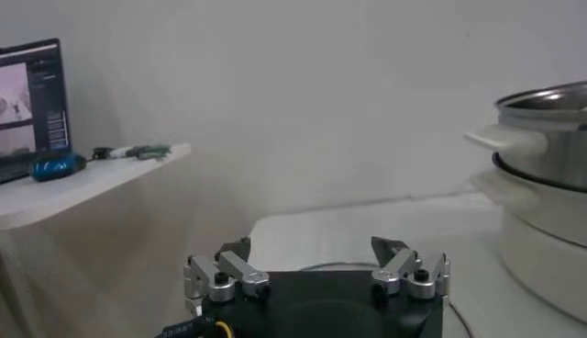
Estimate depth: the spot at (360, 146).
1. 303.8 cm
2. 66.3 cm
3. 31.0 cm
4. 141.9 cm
2

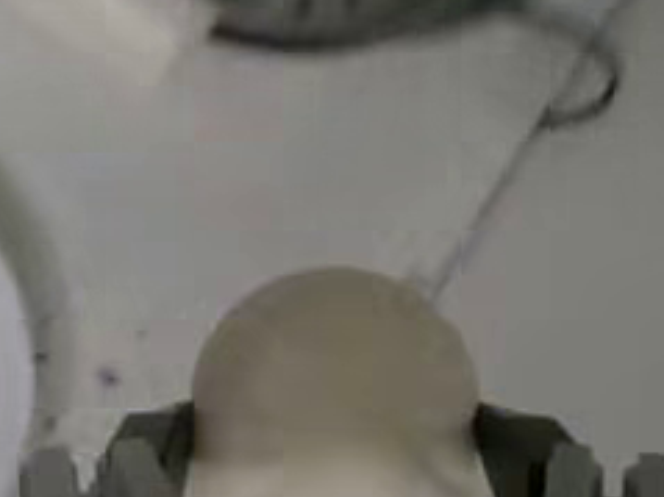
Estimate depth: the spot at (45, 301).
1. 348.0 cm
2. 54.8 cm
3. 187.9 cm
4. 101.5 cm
2

